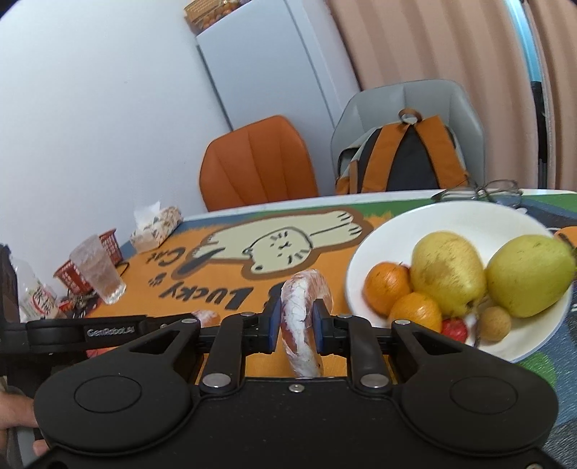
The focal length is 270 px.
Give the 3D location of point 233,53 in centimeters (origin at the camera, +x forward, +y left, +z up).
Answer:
(94.2, 27.2, 80.5)

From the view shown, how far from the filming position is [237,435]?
0.040 m

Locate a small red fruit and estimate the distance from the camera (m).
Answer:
(454, 328), 0.156 m

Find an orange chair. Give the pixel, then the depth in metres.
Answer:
[256, 169], 1.088 metres

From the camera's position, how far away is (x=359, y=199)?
44.3 cm

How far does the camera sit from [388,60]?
1.088 m

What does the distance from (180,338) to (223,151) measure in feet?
3.646

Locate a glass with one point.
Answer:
(99, 268)

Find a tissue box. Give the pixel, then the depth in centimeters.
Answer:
[155,227], 59.1 centimeters

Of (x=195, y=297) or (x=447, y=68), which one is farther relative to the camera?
(x=447, y=68)

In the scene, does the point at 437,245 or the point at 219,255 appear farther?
the point at 219,255

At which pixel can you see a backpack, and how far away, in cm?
(404, 158), 60.3 cm

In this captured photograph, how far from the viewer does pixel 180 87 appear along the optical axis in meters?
0.953

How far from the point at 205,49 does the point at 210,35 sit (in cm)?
7.8

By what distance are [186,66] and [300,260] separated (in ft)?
3.708

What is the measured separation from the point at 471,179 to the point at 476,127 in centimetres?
13.9

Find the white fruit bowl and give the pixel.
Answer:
[397, 223]

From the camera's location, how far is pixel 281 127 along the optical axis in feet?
3.286

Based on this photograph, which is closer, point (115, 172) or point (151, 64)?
point (115, 172)

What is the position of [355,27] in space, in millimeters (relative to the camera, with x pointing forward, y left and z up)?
(1044, -300, 1084)

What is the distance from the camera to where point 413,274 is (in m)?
0.193

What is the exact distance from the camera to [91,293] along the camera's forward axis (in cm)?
50.7

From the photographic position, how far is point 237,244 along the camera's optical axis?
17.89 inches
